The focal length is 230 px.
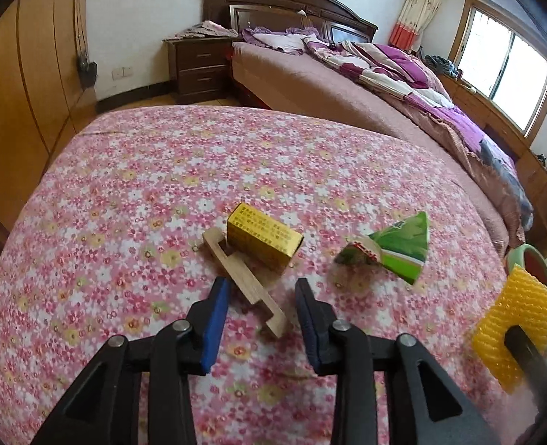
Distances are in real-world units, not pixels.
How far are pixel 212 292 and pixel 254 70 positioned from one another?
1394mm

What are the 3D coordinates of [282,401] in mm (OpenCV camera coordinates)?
(6, 91, 87)

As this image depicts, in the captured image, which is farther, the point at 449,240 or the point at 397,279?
the point at 449,240

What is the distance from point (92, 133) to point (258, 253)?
262 millimetres

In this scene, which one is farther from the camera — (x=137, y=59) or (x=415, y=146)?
(x=137, y=59)

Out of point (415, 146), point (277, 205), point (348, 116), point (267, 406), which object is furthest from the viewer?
point (348, 116)

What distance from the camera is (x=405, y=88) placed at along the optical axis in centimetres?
75.3

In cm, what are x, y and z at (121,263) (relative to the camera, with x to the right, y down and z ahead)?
(-9.6, 2.5, 11.7)

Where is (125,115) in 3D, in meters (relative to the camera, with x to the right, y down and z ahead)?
(-0.194, -0.143, 0.224)

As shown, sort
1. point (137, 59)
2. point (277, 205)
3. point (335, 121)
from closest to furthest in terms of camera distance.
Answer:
point (277, 205) → point (335, 121) → point (137, 59)

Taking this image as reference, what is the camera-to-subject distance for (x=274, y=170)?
19.1 cm

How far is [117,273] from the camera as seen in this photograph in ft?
0.368

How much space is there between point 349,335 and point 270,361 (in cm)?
5.1

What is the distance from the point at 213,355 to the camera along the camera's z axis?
0.234ft

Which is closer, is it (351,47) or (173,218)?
(173,218)

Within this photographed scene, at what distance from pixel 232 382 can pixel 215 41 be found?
171.6 centimetres

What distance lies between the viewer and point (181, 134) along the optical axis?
0.679ft

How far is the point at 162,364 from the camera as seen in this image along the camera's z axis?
0.178 feet

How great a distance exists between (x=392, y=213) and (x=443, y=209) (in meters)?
0.099

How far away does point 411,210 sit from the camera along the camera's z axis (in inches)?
7.58

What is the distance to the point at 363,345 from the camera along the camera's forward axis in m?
0.066

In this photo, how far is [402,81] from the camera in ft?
3.480

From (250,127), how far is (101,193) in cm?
16.5
